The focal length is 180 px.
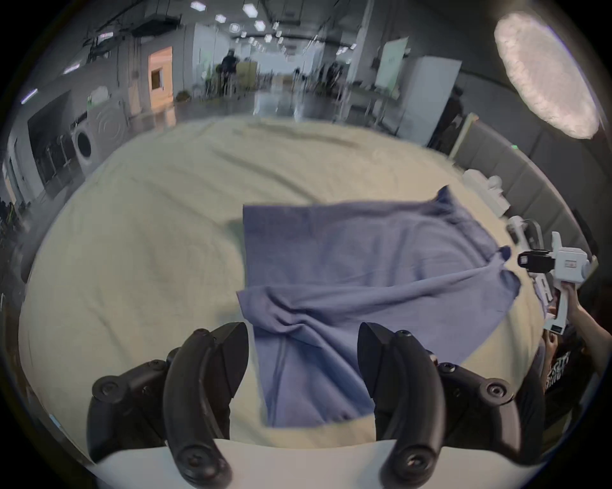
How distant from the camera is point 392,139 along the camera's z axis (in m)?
0.807

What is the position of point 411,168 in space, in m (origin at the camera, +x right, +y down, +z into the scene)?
(0.387, -0.283, 0.559)

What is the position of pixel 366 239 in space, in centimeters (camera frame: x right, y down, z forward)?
(9.8, -0.9, 28.3)

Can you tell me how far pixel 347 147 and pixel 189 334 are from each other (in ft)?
2.118

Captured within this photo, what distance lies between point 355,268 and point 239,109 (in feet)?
13.660

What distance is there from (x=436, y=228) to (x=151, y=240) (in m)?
0.560

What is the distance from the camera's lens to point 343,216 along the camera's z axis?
30.5 centimetres

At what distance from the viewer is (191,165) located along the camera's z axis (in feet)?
1.169

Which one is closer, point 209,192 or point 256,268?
point 256,268

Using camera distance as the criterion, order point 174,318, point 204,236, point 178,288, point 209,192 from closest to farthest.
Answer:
point 174,318 → point 178,288 → point 204,236 → point 209,192

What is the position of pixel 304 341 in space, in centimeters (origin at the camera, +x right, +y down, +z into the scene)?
(-0.2, 10.1, 17.3)

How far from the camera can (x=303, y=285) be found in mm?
207

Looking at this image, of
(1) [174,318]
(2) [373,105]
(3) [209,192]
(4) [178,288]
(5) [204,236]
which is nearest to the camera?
(1) [174,318]

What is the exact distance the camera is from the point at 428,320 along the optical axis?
205 millimetres

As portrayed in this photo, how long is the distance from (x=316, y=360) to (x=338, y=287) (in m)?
0.090

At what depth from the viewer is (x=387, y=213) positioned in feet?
1.115

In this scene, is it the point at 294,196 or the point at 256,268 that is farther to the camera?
the point at 294,196

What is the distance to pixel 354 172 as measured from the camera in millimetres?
432

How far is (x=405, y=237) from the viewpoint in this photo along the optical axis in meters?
0.307

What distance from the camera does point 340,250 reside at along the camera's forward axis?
260mm

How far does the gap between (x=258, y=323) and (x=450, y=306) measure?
28.9 cm

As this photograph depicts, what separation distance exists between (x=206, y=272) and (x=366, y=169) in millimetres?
460

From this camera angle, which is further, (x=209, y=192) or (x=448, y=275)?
(x=209, y=192)
